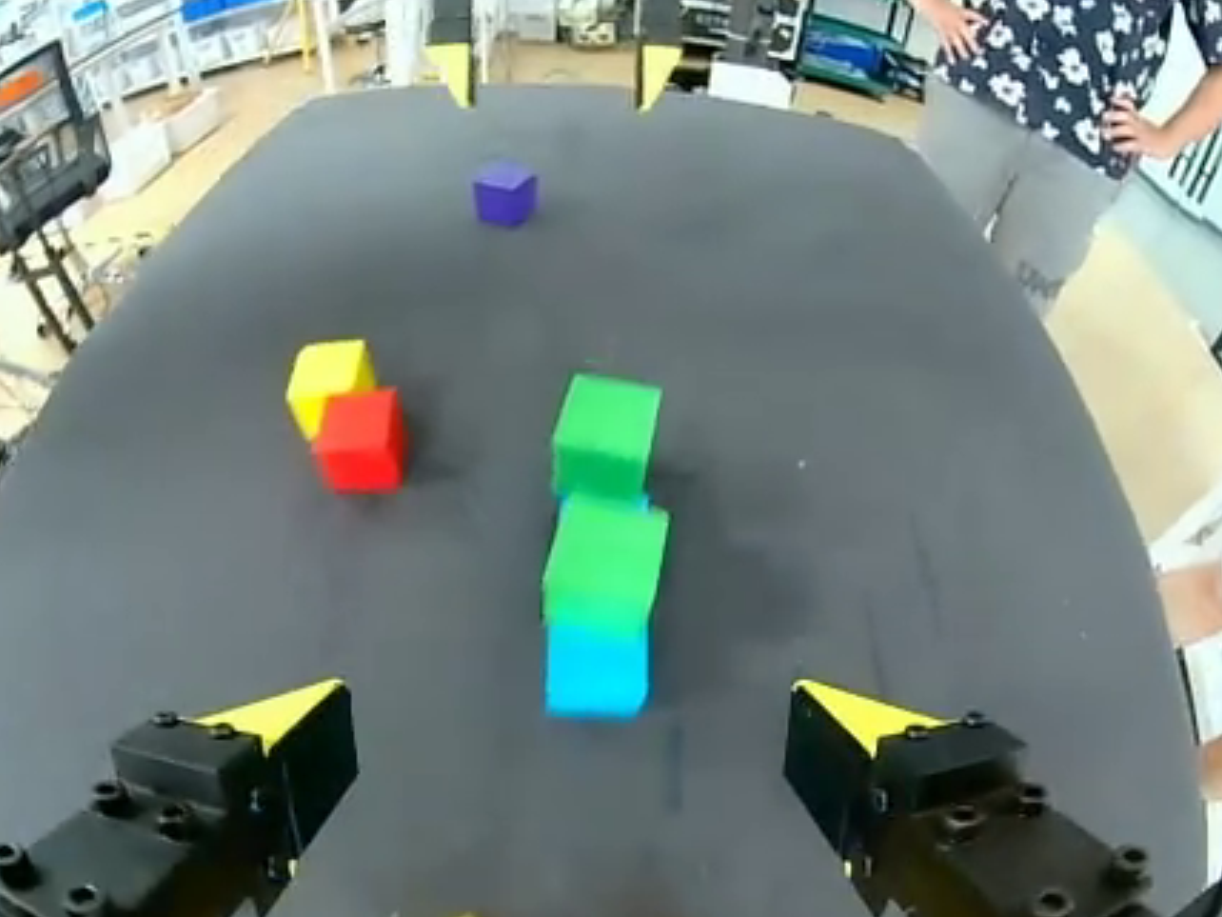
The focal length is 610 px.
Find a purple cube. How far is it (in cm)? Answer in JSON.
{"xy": [506, 187], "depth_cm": 33.8}
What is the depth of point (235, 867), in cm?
5.5
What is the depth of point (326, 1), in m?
1.433
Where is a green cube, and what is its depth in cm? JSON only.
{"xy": [603, 572], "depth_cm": 16.1}
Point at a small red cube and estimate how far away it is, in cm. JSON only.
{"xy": [361, 444], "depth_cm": 22.0}
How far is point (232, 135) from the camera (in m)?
2.196
